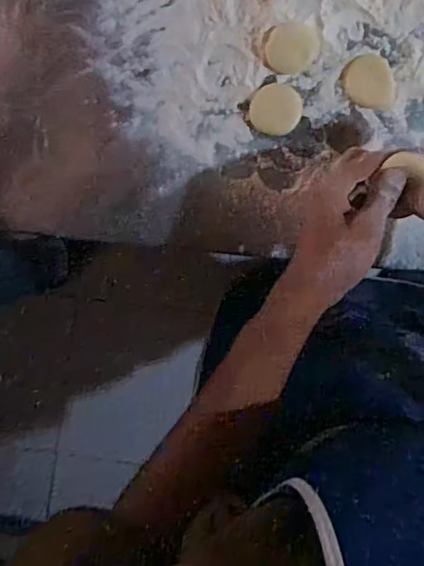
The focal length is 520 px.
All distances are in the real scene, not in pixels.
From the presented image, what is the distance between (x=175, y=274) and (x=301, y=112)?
19.4 cm

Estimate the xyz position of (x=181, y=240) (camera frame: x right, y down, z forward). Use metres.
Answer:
(-0.027, -0.047, 0.507)

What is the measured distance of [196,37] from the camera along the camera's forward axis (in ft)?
1.566

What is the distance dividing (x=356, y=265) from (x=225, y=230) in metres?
0.153

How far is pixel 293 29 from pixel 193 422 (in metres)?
0.342

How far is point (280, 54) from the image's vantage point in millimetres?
457

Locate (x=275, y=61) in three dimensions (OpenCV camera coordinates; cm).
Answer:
(6.2, -21.3, 46.0)

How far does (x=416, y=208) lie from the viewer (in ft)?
1.263

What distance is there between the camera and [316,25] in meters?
0.448

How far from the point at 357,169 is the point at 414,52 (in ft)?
0.557

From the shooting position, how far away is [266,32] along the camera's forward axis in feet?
1.458

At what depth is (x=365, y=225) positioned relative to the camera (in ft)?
1.264

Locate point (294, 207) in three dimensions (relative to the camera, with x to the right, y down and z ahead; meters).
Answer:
(0.081, -0.076, 0.493)

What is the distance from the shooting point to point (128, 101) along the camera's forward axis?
1.636 ft

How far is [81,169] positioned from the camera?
0.506 meters

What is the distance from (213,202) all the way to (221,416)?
0.187m

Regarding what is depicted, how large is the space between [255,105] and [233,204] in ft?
0.324

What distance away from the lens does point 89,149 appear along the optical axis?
0.505m
